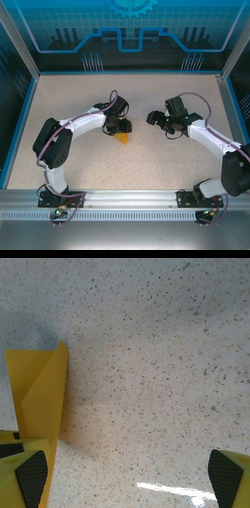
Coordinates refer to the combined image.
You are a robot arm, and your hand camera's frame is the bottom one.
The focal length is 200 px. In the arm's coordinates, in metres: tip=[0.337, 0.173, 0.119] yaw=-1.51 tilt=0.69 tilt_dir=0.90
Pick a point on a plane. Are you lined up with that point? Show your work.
Plane: at (38, 393)
Going straight down, the gripper lands at: (190, 419)
Gap right in the picture: about -0.143 m
Gap up in the picture: about 0.024 m
Picture right, in the arm's axes = (cos(yaw), sin(yaw)) = (cos(-1.51), sin(-1.51)) = (0.061, -0.998)
Picture up, in the arm's axes = (-sin(yaw), cos(yaw)) = (0.998, 0.061)
Move = gap right * picture right + gap up * picture up = -0.143 * (0.061, -0.998) + 0.024 * (0.998, 0.061) = (0.015, 0.144) m
Goal = tip + move = (0.337, 0.173) + (0.015, 0.144) = (0.352, 0.317) m
Length of the move = sqrt(0.015^2 + 0.144^2) = 0.145 m
Lined up (within 0.02 m)? 0.145 >= 0.02, so no
